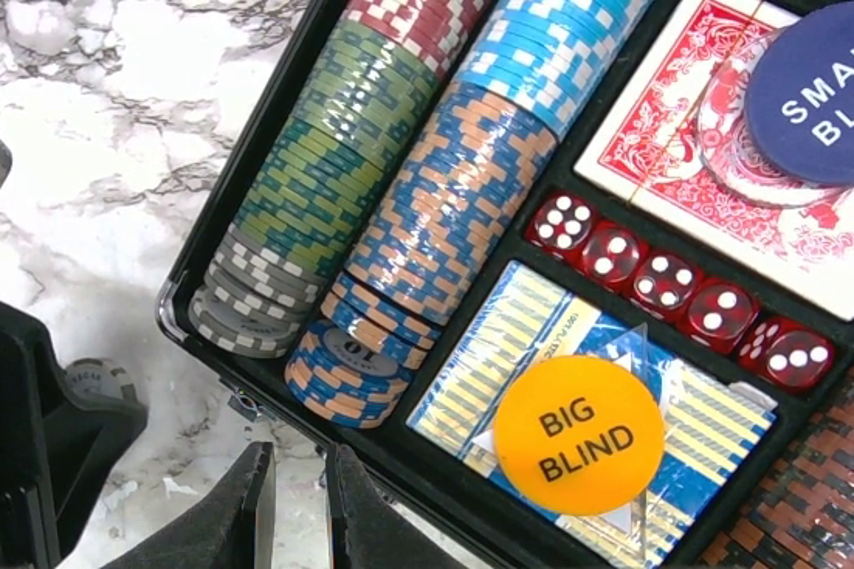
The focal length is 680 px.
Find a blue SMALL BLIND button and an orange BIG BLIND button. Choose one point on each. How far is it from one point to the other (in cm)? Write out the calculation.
Blue SMALL BLIND button: at (851, 72), depth: about 17.8 cm
Orange BIG BLIND button: at (577, 434), depth: about 20.2 cm
Difference across the image: about 11.9 cm
Depth difference = 20.2 - 17.8 = 2.4 cm
Distance = sqrt(difference across the image^2 + depth difference^2) = sqrt(11.9^2 + 2.4^2) = 12.1 cm
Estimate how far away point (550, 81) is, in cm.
19.3
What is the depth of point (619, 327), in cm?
20.7
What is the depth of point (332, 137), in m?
0.212
